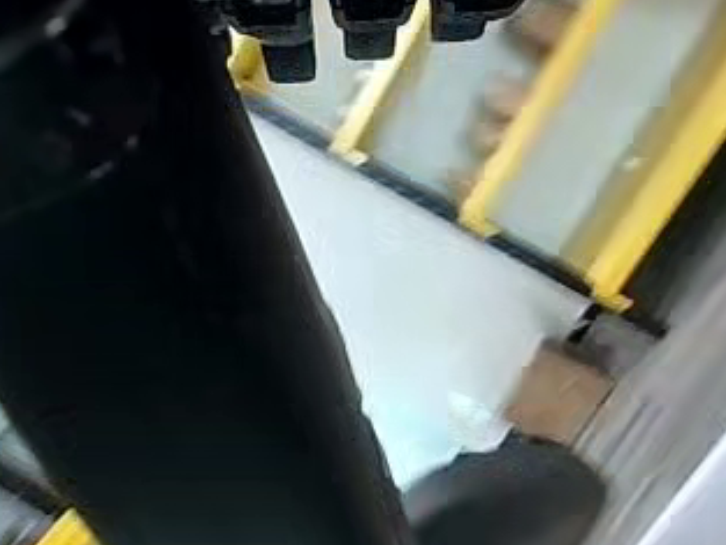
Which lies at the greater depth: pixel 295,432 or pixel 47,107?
Farther: pixel 295,432
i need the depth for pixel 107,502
Somewhere near 66mm.
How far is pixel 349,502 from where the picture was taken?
Around 77mm.
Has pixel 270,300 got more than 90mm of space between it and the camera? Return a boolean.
false
